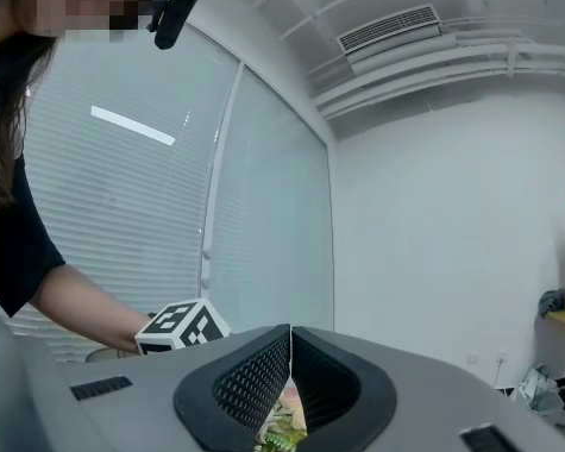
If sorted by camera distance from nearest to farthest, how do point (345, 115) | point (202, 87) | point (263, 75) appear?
point (202, 87), point (263, 75), point (345, 115)

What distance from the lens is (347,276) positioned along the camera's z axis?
4.929 feet

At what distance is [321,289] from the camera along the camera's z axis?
50.33 inches

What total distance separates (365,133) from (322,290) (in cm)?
172.0

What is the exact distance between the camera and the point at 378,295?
4.274ft

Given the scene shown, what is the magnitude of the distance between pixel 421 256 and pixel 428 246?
0.10m

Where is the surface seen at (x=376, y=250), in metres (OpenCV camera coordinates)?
(0.803, 0.205, 1.413)

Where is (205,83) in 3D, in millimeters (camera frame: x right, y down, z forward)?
(-382, -695, 721)

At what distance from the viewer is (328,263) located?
1.42 m

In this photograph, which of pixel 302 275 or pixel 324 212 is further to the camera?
pixel 324 212

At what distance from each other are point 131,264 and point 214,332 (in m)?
0.47

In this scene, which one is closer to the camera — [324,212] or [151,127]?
[151,127]

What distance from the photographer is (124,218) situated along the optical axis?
455 millimetres

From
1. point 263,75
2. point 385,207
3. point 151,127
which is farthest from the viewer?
point 385,207

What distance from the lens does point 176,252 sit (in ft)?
1.87

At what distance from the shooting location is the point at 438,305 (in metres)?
1.01

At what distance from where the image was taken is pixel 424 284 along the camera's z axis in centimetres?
111.5

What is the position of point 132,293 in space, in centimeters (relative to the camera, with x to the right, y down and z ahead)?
(-45.7, 19.7, 43.8)

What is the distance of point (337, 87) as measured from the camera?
1461mm

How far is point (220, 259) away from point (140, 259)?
0.955 feet

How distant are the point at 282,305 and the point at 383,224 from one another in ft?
3.66

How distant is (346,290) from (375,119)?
1.88 m
